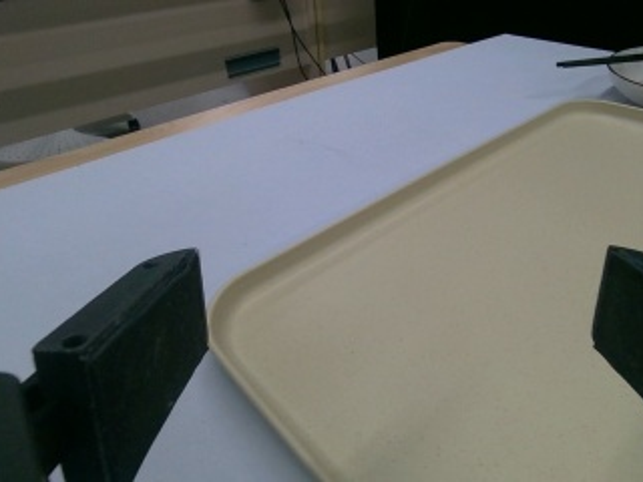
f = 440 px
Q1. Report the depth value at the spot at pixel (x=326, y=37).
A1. That's 151.0 centimeters.

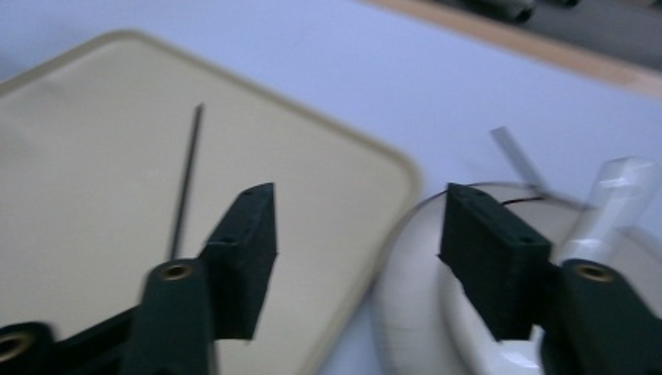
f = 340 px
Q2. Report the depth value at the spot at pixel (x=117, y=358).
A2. That's 6.0 centimeters.

